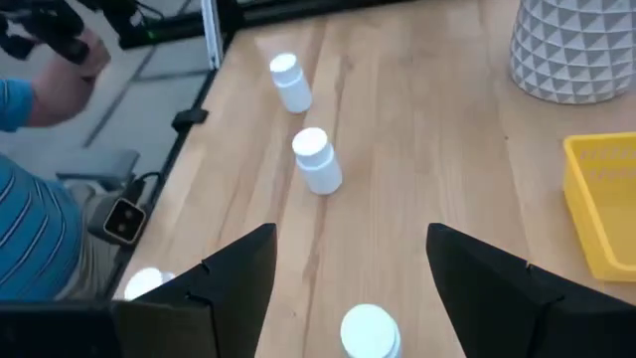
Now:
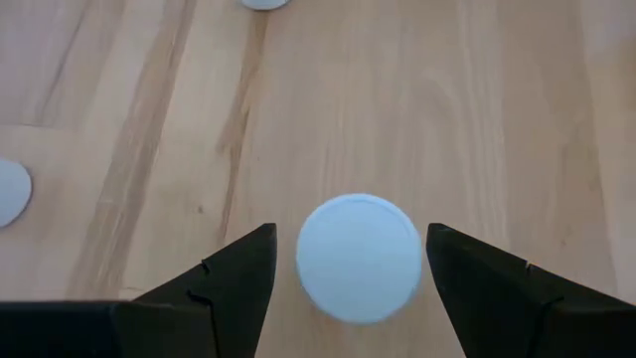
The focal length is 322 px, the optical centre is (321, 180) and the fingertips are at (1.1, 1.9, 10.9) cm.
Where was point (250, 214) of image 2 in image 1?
[322, 317]
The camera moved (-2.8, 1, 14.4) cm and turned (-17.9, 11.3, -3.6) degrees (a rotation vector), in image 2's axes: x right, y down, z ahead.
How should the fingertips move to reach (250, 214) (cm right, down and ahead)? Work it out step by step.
In image 1: (322, 317)
Lens distortion: small
With the camera's turn undone = (322, 317) rotated by (17.9, -11.3, 3.6) degrees = (255, 208)
Shift in y = 208 − 214 = -6 px, too small to triangulate
Estimated depth ≈ 16.6 cm
Right of the camera = (x − centre x) × depth ÷ focal length = (250 − 321) × 16.6 ÷ 322 = -3.7 cm
Down from the camera = (y − centre y) × depth ÷ focal length = (214 − 180) × 16.6 ÷ 322 = 1.8 cm
Offset = (right, down, depth) − fingertips = (-3.7, 1.8, 16.6) − (1.1, 1.9, 10.9) = (-4.8, -0.1, 5.7) cm
If I closed now, would that point be between the fingertips? no
